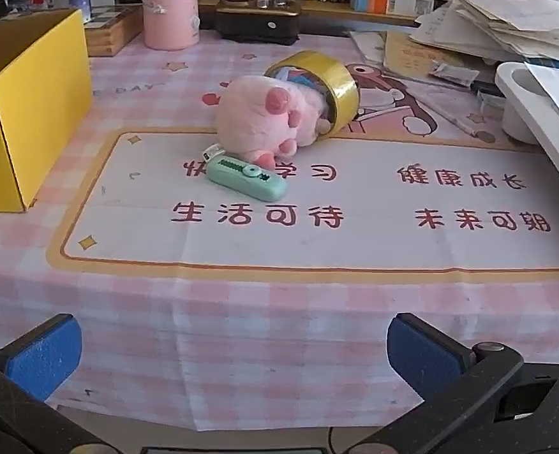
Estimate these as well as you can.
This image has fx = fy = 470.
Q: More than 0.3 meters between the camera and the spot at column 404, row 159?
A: Yes.
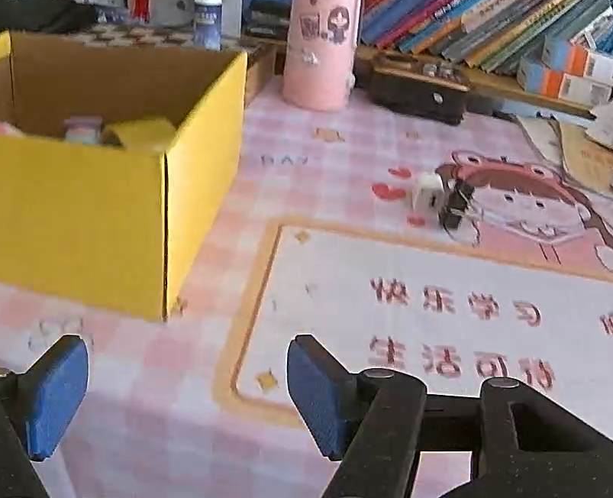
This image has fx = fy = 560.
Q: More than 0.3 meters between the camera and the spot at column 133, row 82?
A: Yes.
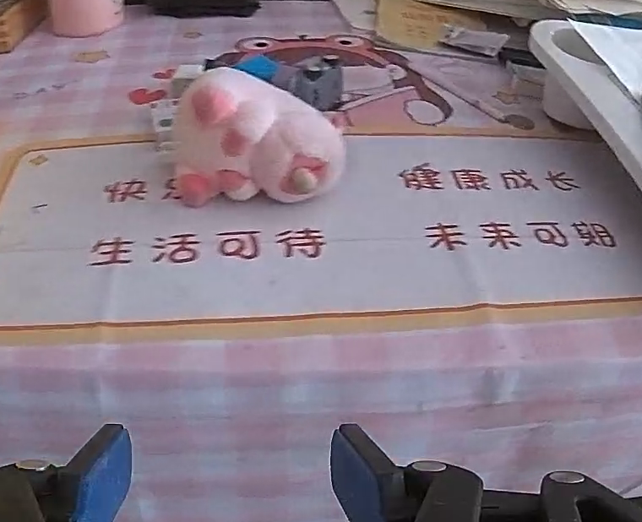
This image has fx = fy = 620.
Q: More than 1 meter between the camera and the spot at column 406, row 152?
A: No.
